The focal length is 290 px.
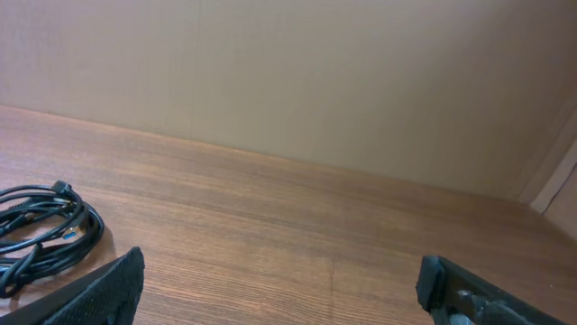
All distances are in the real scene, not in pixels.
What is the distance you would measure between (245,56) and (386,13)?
0.880 ft

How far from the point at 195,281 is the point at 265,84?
0.395 meters

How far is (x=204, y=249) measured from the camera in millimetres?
350

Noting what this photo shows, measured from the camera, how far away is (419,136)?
0.609 m

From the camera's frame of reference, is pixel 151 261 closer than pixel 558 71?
Yes

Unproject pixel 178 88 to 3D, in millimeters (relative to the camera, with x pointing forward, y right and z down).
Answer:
(594, -217, -148)

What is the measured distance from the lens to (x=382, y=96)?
0.579 m

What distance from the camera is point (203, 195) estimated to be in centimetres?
45.2

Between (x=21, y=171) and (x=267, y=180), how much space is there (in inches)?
14.61

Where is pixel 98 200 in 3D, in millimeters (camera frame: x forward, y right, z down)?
(397, -256, 54)

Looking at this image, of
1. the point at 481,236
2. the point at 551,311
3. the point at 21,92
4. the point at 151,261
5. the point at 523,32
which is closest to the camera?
the point at 151,261

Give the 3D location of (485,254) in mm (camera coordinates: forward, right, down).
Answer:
(446, 307, 142)

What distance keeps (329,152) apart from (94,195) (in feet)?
1.420

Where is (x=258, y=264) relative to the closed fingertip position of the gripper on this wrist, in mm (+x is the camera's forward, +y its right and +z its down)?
(251, -32, 86)

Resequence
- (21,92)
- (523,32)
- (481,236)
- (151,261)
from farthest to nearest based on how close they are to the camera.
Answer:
(21,92) → (523,32) → (481,236) → (151,261)

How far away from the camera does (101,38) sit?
0.563m

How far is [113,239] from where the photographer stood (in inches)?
13.30

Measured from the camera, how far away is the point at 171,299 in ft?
0.930

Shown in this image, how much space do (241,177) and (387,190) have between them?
288 millimetres

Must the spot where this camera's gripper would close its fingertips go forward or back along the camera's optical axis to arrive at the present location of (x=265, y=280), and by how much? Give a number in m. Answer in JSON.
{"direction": "forward", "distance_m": 0.230}

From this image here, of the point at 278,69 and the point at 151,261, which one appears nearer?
the point at 151,261

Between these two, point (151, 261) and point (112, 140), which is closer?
point (151, 261)

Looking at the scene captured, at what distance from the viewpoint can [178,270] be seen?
1.036 feet

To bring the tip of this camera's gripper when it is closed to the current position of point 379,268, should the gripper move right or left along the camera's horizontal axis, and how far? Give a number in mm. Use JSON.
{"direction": "right", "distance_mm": 120}

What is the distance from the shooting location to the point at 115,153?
52.0 cm

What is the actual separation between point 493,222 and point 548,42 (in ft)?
1.124

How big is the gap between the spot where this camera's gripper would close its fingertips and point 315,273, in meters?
0.273
